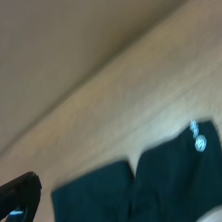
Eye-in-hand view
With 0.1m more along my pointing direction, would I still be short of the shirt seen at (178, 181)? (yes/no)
yes
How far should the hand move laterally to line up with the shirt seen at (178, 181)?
Best guess: 7.6cm to the right.
